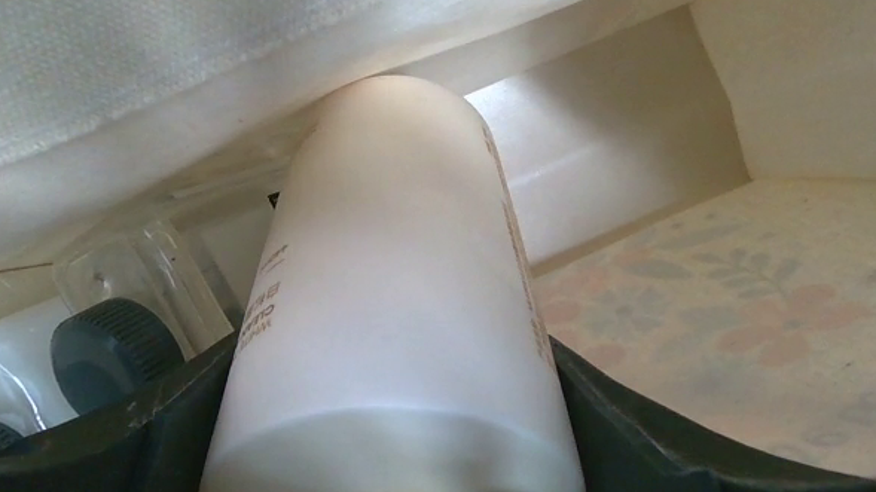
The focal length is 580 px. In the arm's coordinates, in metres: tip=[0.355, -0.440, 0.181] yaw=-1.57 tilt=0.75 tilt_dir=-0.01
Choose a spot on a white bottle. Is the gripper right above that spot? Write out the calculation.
White bottle: pixel (394, 463)
Going straight down, the gripper lands at: (389, 343)
Error right in the picture ≈ 0.001 m
Error up in the picture ≈ 0.000 m
Picture right, in the arm's axes = (cos(yaw), sin(yaw)) = (cos(-1.57), sin(-1.57)) = (0.001, -1.000)
Picture up, in the arm's axes = (-sin(yaw), cos(yaw)) = (1.000, 0.001)
Move = error right * picture right + error up * picture up = 0.001 * (0.001, -1.000) + 0.000 * (1.000, 0.001) = (0.000, -0.001) m
New position = tip + move = (0.355, -0.440) + (0.000, -0.001) = (0.355, -0.441) m
Length of the move = sqrt(0.000^2 + (-0.001)^2) = 0.001 m
Lined up (within 0.02 m)? 0.001 < 0.02, so yes
